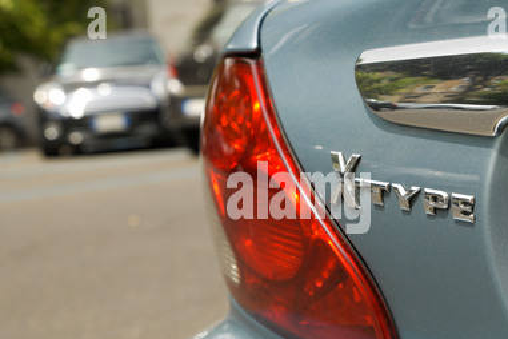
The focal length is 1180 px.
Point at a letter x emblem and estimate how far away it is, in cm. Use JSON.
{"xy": [346, 179], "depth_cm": 126.5}
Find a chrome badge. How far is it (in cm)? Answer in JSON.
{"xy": [399, 190], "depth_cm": 122.6}
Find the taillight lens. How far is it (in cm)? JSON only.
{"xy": [287, 244], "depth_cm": 134.1}
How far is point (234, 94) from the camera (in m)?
1.404
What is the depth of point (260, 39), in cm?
139.6
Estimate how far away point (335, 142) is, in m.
1.274
